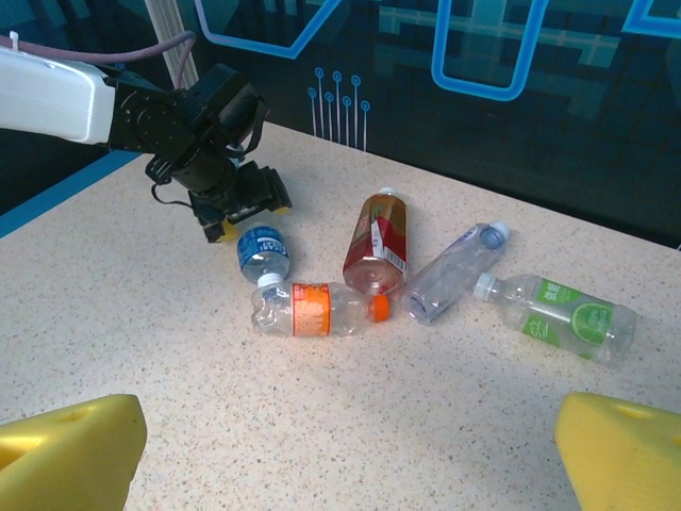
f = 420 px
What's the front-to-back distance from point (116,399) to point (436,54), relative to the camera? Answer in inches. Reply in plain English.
19.7 inches behind.
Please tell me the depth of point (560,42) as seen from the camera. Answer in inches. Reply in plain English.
Somewhere near 19.6 inches.
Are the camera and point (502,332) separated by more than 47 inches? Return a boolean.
false
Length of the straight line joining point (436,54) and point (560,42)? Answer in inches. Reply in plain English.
Just about 6.2 inches.
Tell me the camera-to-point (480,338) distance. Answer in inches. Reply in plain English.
Close to 18.8 inches.
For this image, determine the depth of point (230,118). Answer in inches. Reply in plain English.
I'd estimate 16.9 inches.
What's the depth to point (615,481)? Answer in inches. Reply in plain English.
That's 2.9 inches.
